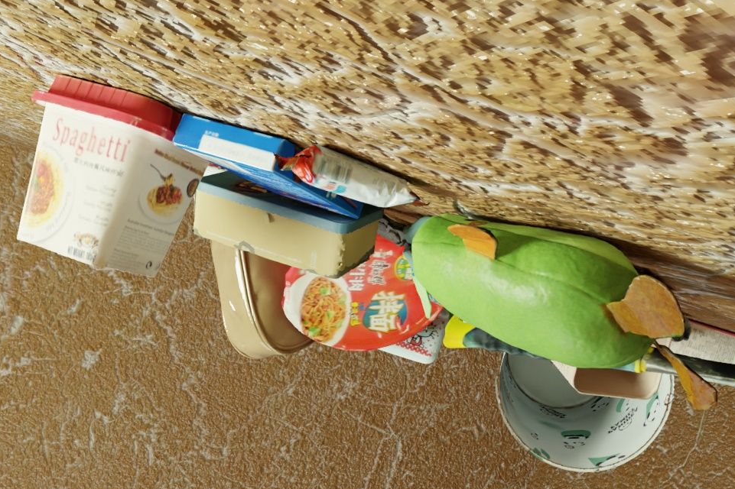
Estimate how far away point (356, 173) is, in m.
0.453
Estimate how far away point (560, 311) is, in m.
0.450
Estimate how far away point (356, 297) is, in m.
0.791
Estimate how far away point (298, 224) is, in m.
0.636
